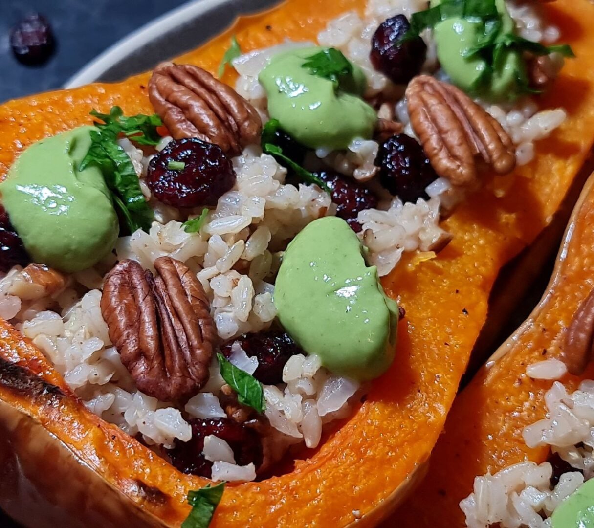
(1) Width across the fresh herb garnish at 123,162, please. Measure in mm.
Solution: 18 millimeters
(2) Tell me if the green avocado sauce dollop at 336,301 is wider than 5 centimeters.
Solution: no
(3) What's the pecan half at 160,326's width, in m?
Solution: 0.020 meters
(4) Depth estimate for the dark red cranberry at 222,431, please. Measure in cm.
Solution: 19.4 centimeters
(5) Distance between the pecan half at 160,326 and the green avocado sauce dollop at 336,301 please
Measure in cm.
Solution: 3.4 centimeters
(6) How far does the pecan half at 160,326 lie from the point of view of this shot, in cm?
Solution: 19.4 centimeters
